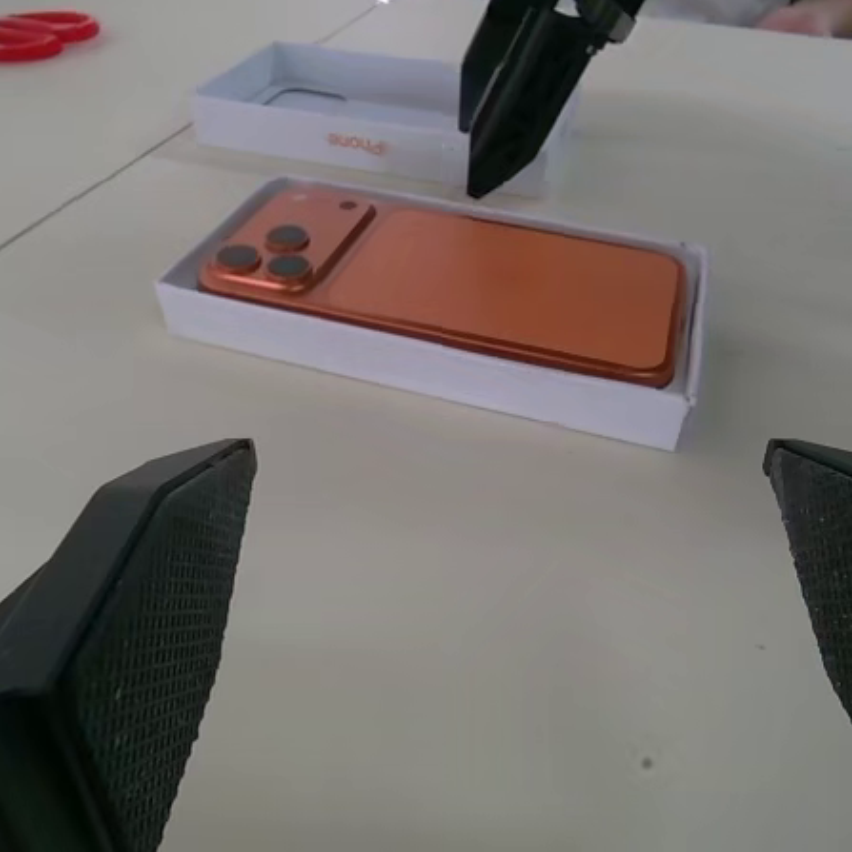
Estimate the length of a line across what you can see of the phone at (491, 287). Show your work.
Physical size ≈ 15.8 cm
Opposite edges: (225, 237), (684, 324)
Apparent size = sqrt((684 - 225)^2 + (324 - 237)^2) = 467 px
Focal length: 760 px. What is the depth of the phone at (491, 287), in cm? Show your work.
Distance from the camera = focal length * physical size / apparent size = 760 * 15.8 / 467 = 25.7 cm
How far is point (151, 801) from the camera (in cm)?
6.8
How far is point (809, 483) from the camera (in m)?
0.092
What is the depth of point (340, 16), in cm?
57.6
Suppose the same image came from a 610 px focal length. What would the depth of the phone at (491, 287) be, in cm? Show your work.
Distance from the camera = focal length * physical size / apparent size = 610 * 15.8 / 467 = 20.6 cm
